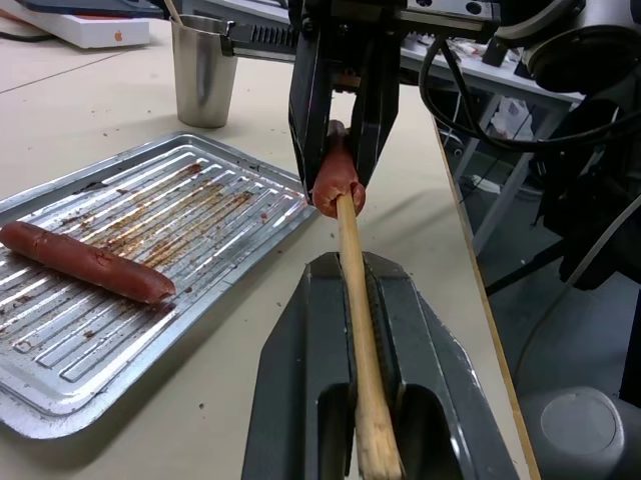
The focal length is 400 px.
Of the two, the cup @ (204,70) and the wooden skewer @ (352,263), which is closest to the camera?
the wooden skewer

Of the two, the surface at (220,217) and the surface at (96,439), which is closest to the camera?
the surface at (96,439)

Of the two, the surface at (207,209) and the surface at (111,403), which is closest to the camera?
the surface at (111,403)

Of the two, the surface at (449,272) and the surface at (36,395), which is closest to the camera?
the surface at (36,395)

